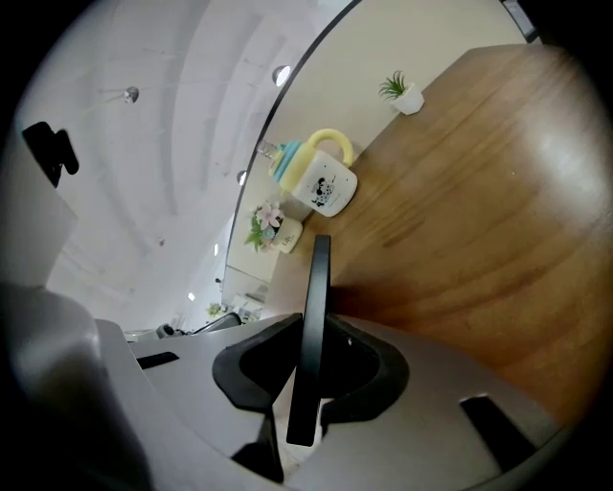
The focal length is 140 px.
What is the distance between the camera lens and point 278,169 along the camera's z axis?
249 millimetres

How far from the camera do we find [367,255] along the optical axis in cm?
17.7

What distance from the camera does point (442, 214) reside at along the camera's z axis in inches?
4.22

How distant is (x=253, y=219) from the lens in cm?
46.9

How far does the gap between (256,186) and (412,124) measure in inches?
18.66

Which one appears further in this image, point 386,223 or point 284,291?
point 284,291

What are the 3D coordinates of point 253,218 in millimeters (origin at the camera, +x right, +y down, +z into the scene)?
(-207, -82, 468)

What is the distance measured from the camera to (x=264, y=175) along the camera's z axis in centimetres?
43.4

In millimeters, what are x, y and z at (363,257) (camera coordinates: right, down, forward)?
(65, 20, 182)

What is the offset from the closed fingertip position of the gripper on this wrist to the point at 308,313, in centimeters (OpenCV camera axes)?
(0.3, -0.1, -0.8)

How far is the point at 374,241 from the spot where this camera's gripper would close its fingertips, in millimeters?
123

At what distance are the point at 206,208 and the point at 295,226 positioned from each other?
496.5cm

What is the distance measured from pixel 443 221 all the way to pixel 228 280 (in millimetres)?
1487

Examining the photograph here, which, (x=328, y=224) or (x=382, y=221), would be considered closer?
(x=382, y=221)

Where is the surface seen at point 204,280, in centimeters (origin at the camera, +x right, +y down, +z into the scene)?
(-350.9, 123.2, 390.5)

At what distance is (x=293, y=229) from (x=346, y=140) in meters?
0.31

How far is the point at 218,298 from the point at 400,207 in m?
5.54

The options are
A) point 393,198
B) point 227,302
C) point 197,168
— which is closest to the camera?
point 393,198

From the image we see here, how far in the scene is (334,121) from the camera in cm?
29.5

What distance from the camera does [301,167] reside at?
0.796ft

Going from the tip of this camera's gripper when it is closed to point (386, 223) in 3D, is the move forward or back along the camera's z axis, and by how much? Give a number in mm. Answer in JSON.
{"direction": "forward", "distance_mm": 64}

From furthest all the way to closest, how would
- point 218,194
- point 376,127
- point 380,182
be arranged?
point 218,194
point 376,127
point 380,182

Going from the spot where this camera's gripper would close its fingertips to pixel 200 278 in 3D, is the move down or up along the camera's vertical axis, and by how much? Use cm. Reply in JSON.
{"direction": "down", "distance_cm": 111.4}

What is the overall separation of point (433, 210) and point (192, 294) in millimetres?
5434

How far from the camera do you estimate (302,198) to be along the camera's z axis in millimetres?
290

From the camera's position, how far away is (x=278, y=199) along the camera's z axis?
498mm

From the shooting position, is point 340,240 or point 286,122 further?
point 286,122
